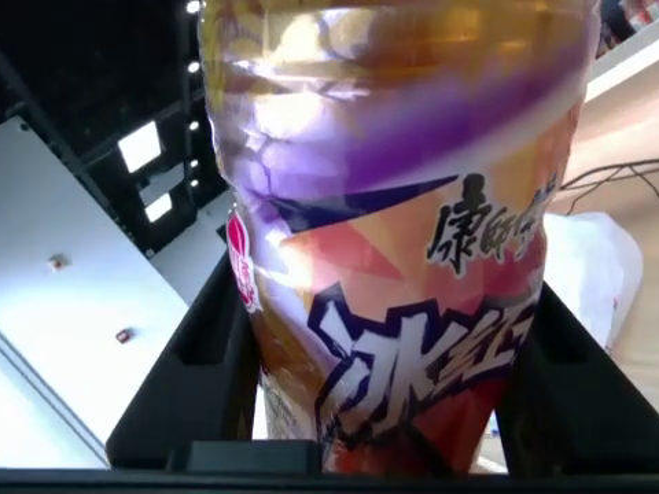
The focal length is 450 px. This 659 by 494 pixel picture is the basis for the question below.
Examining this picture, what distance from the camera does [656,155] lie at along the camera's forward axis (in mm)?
599

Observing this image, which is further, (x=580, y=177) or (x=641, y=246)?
(x=580, y=177)

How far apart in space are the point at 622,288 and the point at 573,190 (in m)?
0.395

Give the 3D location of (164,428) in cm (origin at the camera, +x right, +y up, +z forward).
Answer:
(-2.6, -2.8, 6.8)

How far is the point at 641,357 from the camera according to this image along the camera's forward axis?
1.144 feet

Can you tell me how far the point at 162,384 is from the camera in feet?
0.249

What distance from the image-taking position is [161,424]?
6.9 centimetres

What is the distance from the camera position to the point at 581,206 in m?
0.654

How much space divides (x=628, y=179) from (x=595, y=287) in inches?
14.52

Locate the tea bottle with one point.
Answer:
[393, 235]

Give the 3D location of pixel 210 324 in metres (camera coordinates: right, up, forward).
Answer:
(-0.025, -0.016, 0.091)

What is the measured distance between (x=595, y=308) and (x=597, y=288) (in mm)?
20

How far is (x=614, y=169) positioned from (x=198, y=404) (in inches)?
29.30

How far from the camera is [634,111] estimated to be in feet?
1.929

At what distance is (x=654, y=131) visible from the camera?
0.586 meters

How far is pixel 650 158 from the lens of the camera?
607mm
